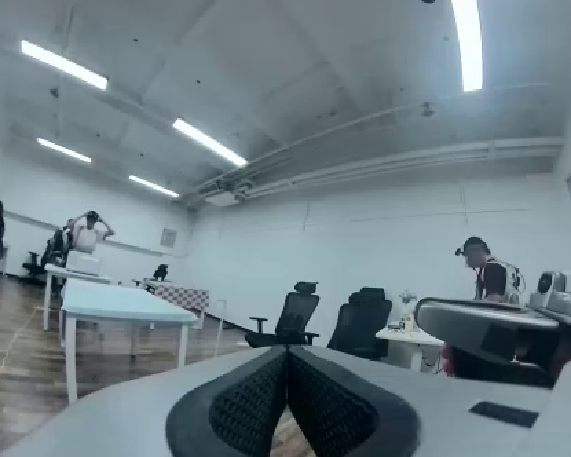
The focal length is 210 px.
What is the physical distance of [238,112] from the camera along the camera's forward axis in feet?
10.402

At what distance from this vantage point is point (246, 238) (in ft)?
14.690

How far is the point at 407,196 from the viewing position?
2732mm

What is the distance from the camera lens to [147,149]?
3.978 m

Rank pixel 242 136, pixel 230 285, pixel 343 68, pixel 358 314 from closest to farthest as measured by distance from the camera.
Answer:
1. pixel 358 314
2. pixel 343 68
3. pixel 242 136
4. pixel 230 285

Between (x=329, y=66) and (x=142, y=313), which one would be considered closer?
(x=142, y=313)

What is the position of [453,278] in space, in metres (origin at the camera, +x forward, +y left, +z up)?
(2.040, -2.009, -0.568)

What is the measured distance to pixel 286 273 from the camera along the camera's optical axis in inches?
139.74

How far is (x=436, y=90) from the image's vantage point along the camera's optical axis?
7.291 ft

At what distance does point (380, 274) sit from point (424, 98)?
102.48 inches

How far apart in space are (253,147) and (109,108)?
2878mm

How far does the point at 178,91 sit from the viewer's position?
277.3 cm

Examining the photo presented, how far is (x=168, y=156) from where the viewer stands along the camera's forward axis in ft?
13.853

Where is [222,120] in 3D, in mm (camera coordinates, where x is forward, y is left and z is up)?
(3381, 1102, 1913)

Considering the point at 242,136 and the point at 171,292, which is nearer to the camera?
the point at 171,292

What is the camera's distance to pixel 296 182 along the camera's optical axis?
3.434m

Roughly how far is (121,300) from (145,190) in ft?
16.685

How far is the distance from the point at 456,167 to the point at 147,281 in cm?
522.5

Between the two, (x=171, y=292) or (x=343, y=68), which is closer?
(x=343, y=68)

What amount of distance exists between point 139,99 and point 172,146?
117.2cm

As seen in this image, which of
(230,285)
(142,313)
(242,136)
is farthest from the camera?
(230,285)

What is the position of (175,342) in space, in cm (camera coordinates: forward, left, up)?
(242.8, 153.3, -155.5)

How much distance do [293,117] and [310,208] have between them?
62.25 inches
